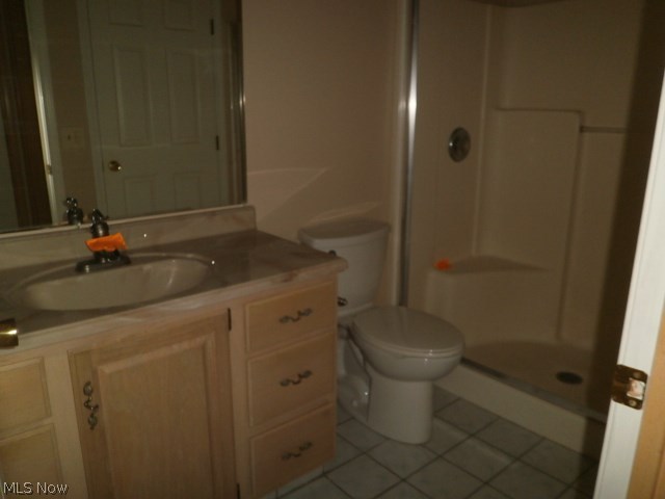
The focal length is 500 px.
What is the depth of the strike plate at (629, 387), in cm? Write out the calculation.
Endpoints: (632, 367), (624, 405)
Actual span ≈ 5.0 cm
Span in pixels = √((632 − 624)² + (405 − 367)²) = 39 px
Distance from the camera = focal length × actual span / span in pixels = 500 × 5.0 / 39 = 64.1 cm
